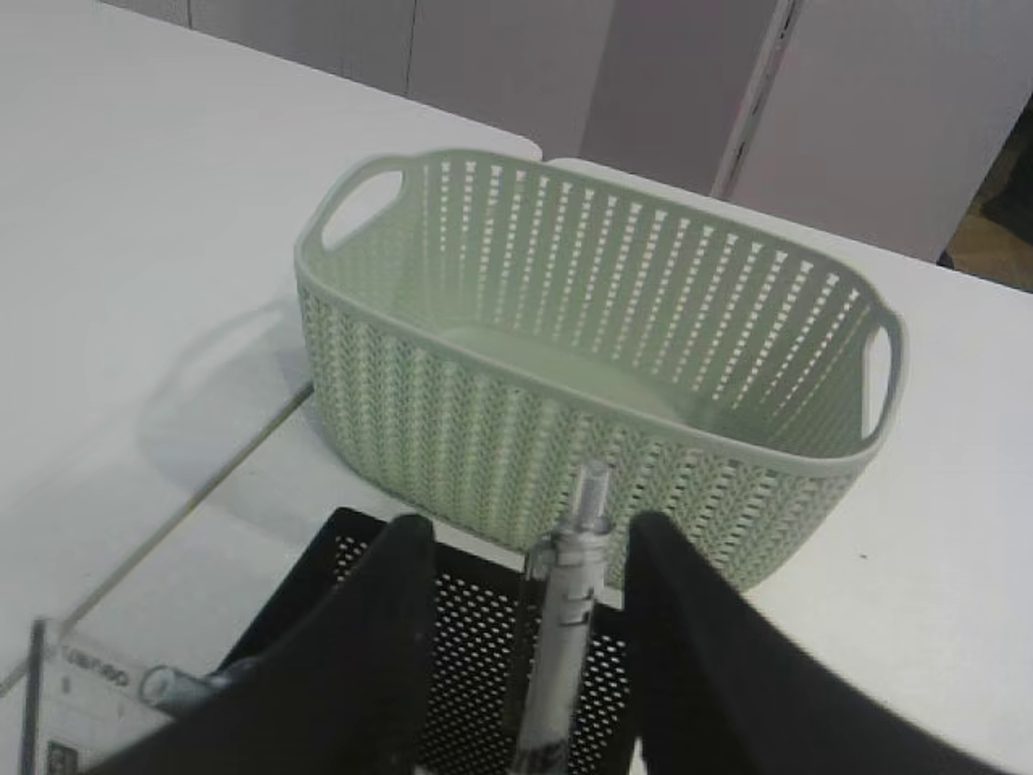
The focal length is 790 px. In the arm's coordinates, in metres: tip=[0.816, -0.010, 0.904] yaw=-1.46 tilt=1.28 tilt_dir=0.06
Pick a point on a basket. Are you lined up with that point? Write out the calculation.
Basket: pixel (528, 318)
Spot straight below the gripper: below the picture
Gap right in the picture ≈ 0.026 m
Gap up in the picture ≈ 0.259 m
Picture right, in the arm's axes = (cos(yaw), sin(yaw)) = (cos(-1.46), sin(-1.46)) = (0.111, -0.994)
Picture up, in the arm's axes = (-sin(yaw), cos(yaw)) = (0.994, 0.111)
Move = gap right × picture right + gap up × picture up = 0.026 × (0.111, -0.994) + 0.259 × (0.994, 0.111) = (0.260, 0.003) m
Goal = tip + move = (0.816, -0.010) + (0.260, 0.003) = (1.076, -0.007) m
Distance to move = √(0.260² + 0.003²) = 0.260 m
Lined up (within 0.02 m)? 0.260 ≥ 0.02, so no
